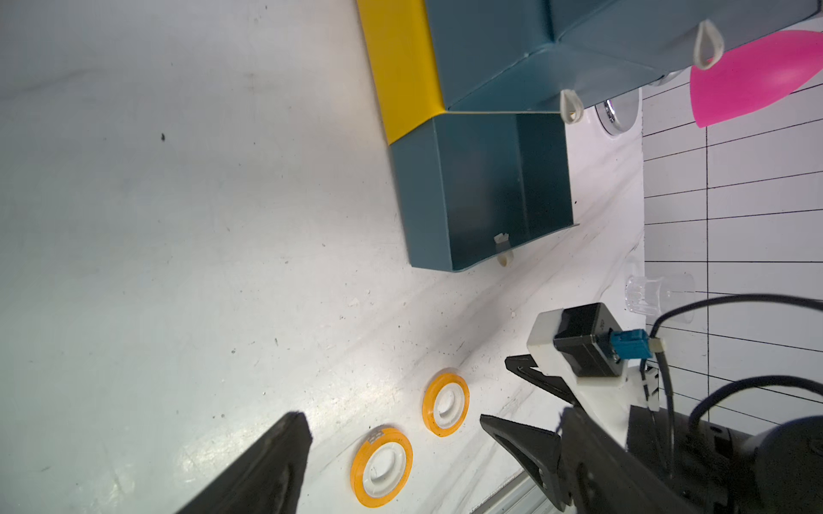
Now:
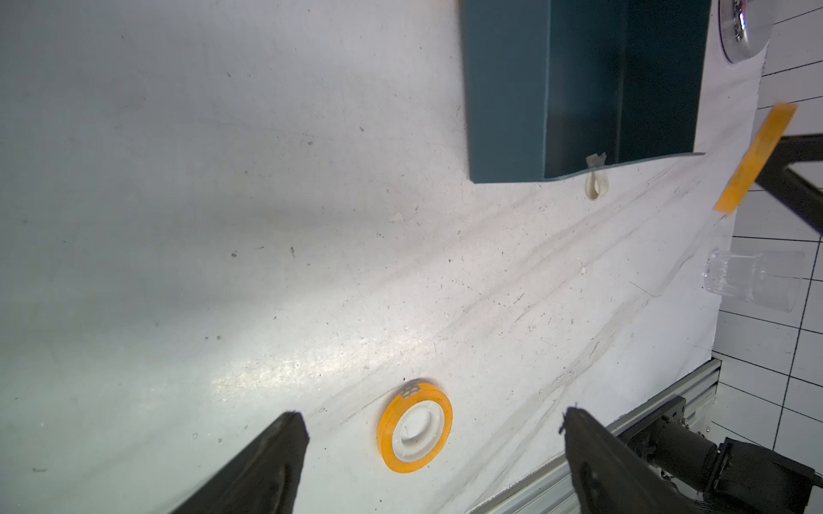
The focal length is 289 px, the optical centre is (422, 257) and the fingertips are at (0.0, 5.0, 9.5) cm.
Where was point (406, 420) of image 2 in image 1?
[374, 461]
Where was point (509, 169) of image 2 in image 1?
[432, 260]
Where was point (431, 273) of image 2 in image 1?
[385, 338]
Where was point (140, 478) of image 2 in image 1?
out of view
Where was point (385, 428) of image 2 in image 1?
[356, 470]
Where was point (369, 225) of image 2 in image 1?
[333, 311]
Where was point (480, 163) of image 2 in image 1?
[414, 253]
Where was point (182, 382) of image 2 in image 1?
[195, 454]
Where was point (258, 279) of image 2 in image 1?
[251, 366]
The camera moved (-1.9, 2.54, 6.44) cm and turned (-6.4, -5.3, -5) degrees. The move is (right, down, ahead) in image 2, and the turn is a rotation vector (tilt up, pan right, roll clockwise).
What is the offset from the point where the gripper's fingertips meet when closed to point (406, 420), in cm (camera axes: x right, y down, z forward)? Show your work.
In image 1: (374, 461)
Lens distortion: small
Without the rotation = (374, 461) rotated by (6.4, 5.3, 5) degrees = (389, 410)
Disparity in x = 389 − 406 = -17 px
Pixels from centre = 389 − 422 = -33 px
Depth = (focal length × move right − pixels from centre × move ahead) / disparity = (289 × (-1.9) − (-33) × 6.44) / (-17) = (-549.1 − (-212.52)) / (-17) = -336.58 / (-17) = 19.8 cm
Right of the camera ≈ -1.1 cm
Down from the camera ≈ 10.5 cm
Offset = (right, down, depth) − fingertips = (-1.1, 10.5, 19.8) − (0.0, 5.0, 9.5) = (-1.1, 5.5, 10.3) cm
Between the fingers? no
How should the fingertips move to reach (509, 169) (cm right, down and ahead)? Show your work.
In image 1: (432, 260)
Lens distortion: small, but non-square pixels can throw off triangulation
Estimated depth ≈ 16.6 cm
Right of the camera ≈ 5.0 cm
Down from the camera ≈ -4.8 cm
Offset = (right, down, depth) − fingertips = (5.0, -4.8, 16.6) − (0.0, 5.0, 9.5) = (5.0, -9.8, 7.1) cm
Between the fingers? no
